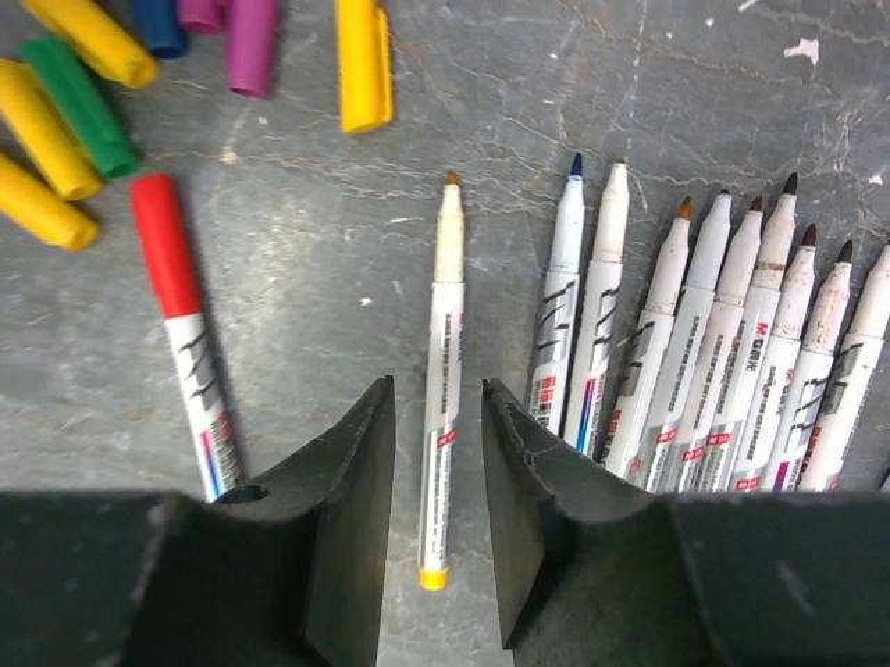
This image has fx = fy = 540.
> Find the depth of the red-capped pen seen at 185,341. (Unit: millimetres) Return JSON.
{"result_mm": 164}
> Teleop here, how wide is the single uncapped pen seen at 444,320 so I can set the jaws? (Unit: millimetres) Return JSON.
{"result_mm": 11}
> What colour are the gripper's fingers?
Black
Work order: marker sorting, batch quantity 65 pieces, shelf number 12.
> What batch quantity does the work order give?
The work order gives a batch quantity of 65 pieces.
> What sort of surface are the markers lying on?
A worn, scratched grey surface
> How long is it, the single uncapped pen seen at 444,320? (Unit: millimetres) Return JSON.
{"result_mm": 132}
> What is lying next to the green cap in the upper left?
Yellow caps
